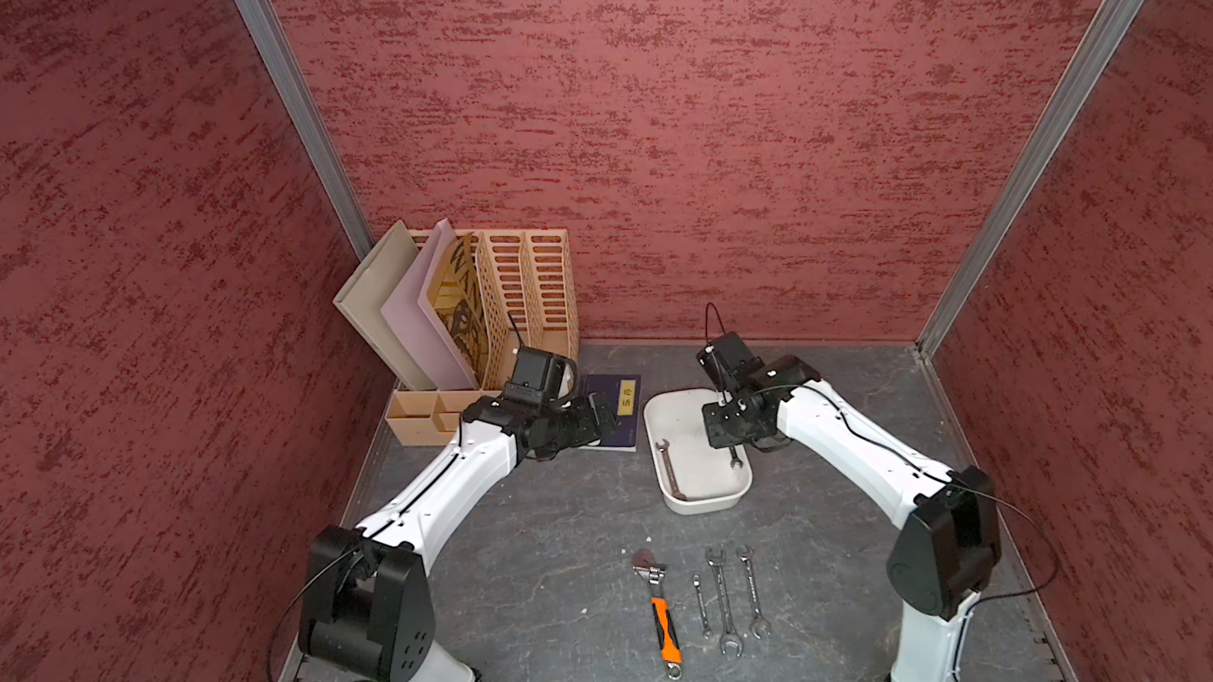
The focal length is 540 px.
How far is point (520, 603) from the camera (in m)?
0.867
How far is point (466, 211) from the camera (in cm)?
101.2
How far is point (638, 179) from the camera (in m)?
0.955
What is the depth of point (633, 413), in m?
1.094
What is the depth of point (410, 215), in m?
1.023
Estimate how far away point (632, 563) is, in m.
0.902
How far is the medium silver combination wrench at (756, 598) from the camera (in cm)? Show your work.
Actual span ≈ 13.5 cm
Edges: (748, 554), (763, 641)
Apparent span = √((763 − 748)² + (641 − 554)²) = 88 px
Depth = focal length × actual span ÷ apparent span = 540 × 13.5 ÷ 88 = 82.8 cm
